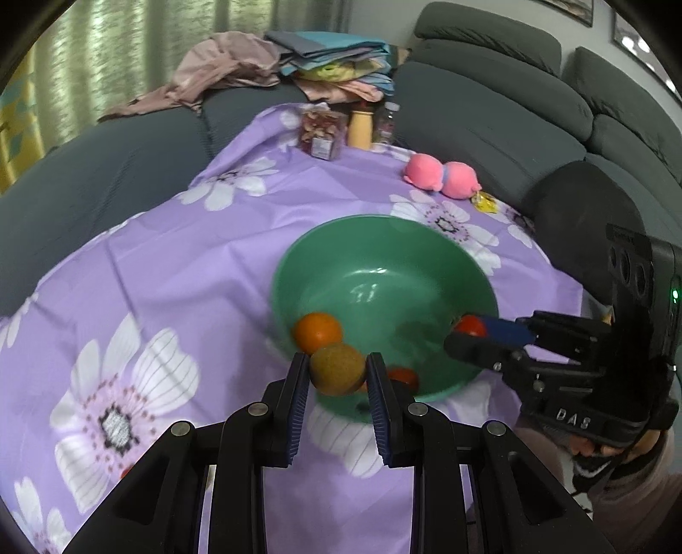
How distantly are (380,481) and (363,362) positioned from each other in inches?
5.02

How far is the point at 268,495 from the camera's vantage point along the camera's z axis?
16.2cm

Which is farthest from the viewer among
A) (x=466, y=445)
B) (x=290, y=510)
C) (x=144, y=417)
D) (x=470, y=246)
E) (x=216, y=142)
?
(x=216, y=142)

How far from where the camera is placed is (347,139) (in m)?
0.651

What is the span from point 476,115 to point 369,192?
433 millimetres

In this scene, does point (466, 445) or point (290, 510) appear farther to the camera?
point (290, 510)

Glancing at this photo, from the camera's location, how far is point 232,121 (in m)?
0.454

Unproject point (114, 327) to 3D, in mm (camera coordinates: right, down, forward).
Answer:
(-269, 41, 226)

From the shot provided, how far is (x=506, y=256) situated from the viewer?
16.45 inches

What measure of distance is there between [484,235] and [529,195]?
0.250 m

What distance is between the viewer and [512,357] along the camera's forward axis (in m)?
0.117

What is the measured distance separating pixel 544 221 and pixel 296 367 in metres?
0.642

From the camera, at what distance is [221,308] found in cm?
24.4

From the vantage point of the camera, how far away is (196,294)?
273mm

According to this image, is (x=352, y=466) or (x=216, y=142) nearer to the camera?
(x=352, y=466)

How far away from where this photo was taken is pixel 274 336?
240 millimetres

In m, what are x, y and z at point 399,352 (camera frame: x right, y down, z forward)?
(0.061, 0.061, 0.261)
